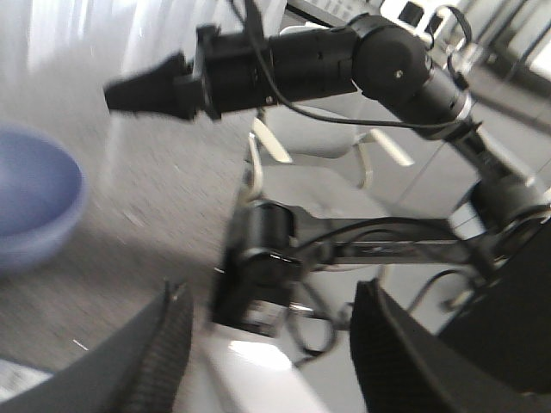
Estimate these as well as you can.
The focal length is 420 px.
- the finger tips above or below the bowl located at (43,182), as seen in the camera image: below
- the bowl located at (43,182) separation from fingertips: 40 cm
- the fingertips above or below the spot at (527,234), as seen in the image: below
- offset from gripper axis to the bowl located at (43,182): 23 cm left, then 7 cm down
